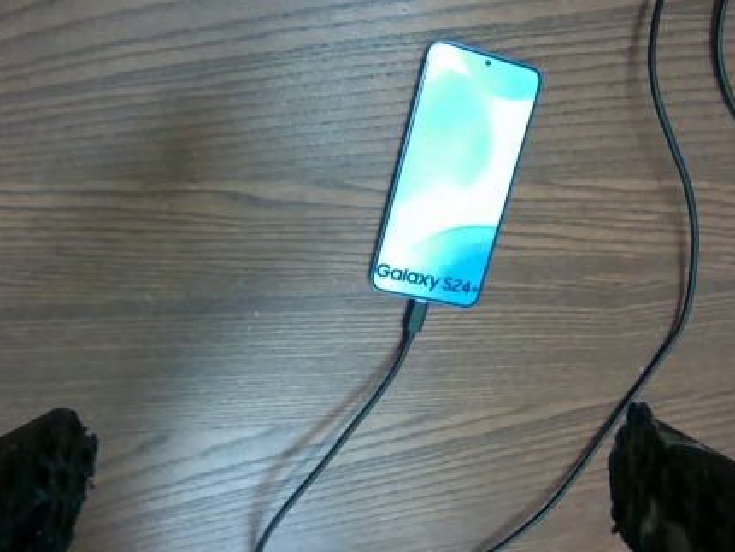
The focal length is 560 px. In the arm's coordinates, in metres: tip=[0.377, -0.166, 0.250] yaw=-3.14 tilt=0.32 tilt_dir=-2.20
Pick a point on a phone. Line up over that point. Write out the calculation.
Phone: at (477, 98)
Spot straight below the gripper: (276, 218)
Offset right in the picture ~ 0.122 m
Offset up in the picture ~ 0.074 m
Picture right, in the arm's axes = (cos(yaw), sin(yaw)) = (cos(-3.14), sin(-3.14)) = (-1.000, -0.002)
Picture up, in the arm's axes = (-sin(yaw), cos(yaw)) = (0.002, -1.000)
Move = offset right * picture right + offset up * picture up = 0.122 * (-1.000, -0.002) + 0.074 * (0.002, -1.000) = (-0.122, -0.074) m
New position = tip + move = (0.377, -0.166) + (-0.122, -0.074) = (0.255, -0.240) m
Distance to move = sqrt((-0.122)**2 + (-0.074)**2) = 0.143 m
Lined up before the move (within 0.02 m)? 0.143 >= 0.02, so no
